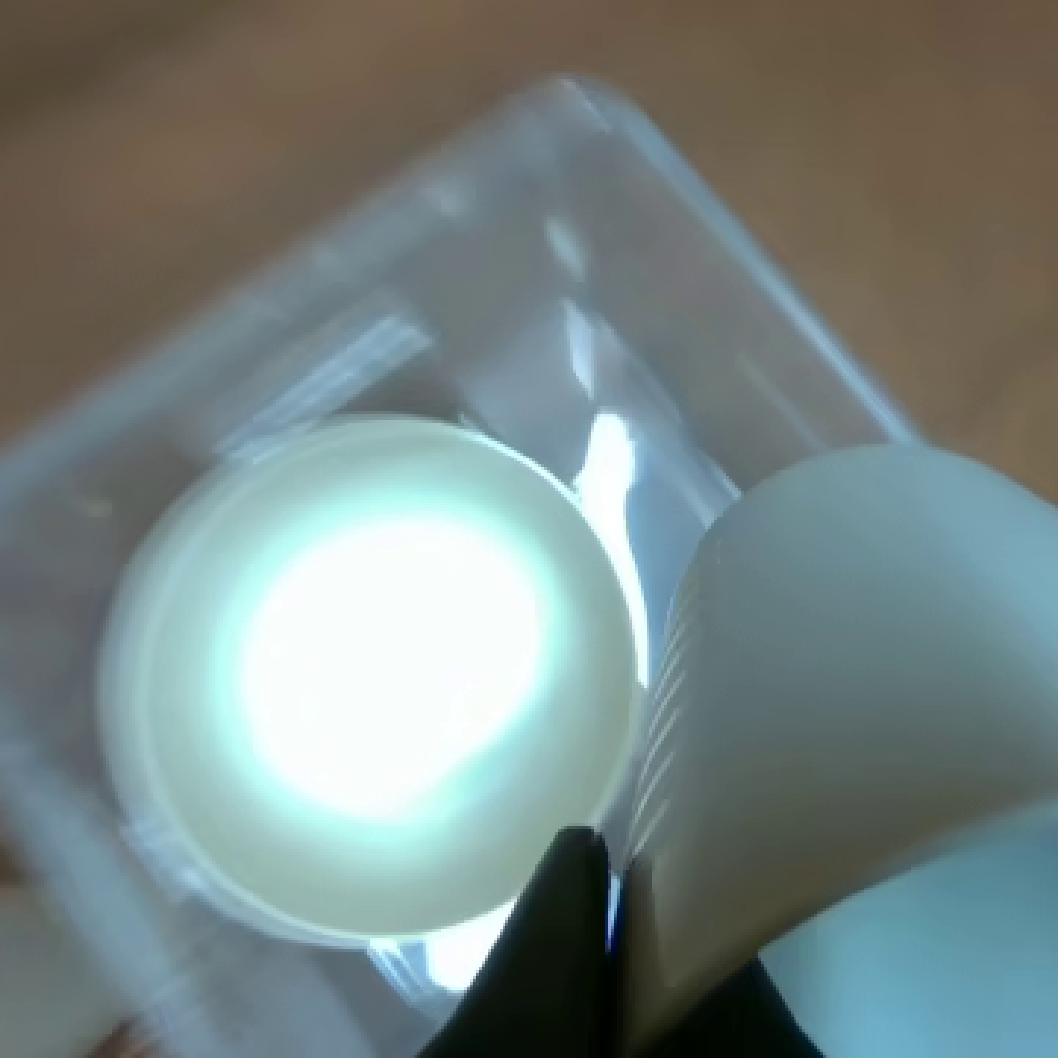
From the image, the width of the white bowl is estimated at 17.4 cm.
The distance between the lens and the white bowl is 37.5 cm.
